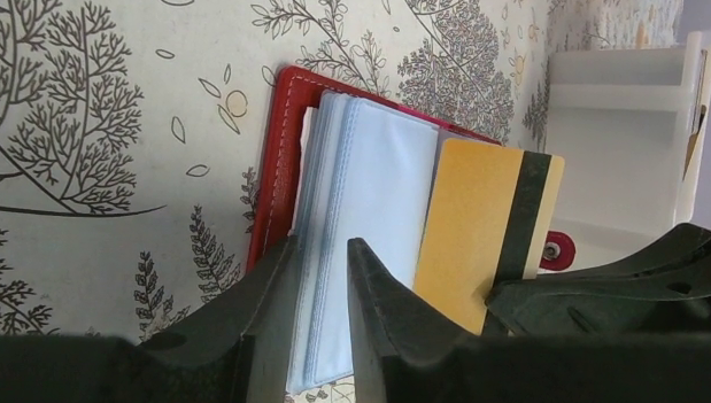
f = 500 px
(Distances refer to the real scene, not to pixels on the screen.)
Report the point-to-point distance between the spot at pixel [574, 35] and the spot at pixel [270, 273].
32.7 centimetres
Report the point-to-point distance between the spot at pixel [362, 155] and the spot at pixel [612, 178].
21.8 centimetres
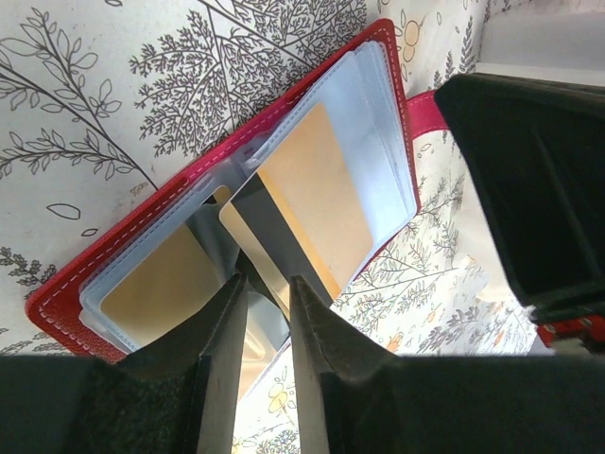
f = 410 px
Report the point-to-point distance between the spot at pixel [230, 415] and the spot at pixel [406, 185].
13.2 centimetres
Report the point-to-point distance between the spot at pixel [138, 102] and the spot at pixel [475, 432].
10.7 centimetres
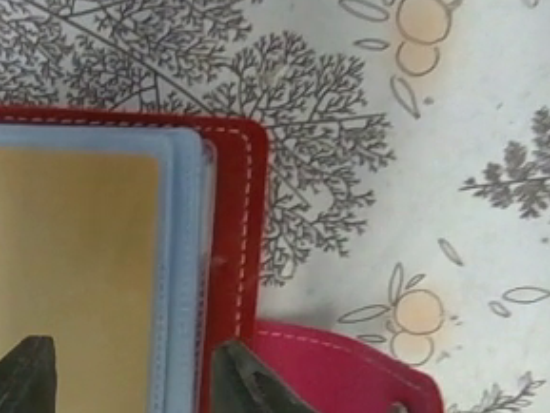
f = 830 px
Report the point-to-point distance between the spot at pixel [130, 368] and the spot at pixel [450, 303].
6.8 centimetres
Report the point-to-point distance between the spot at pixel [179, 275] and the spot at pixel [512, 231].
6.9 centimetres
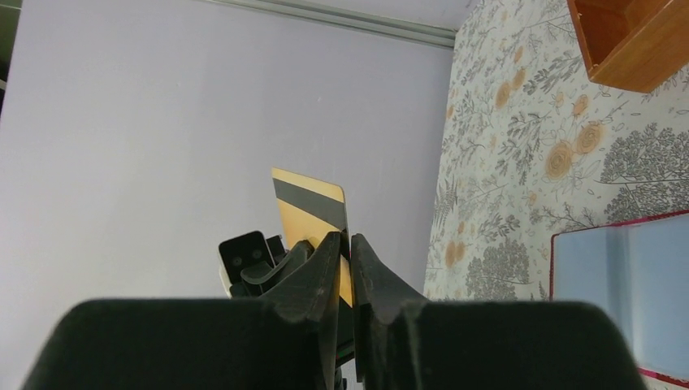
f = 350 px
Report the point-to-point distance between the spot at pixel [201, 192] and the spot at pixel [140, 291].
23.2 centimetres
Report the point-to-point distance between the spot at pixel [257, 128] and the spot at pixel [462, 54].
44.8 centimetres
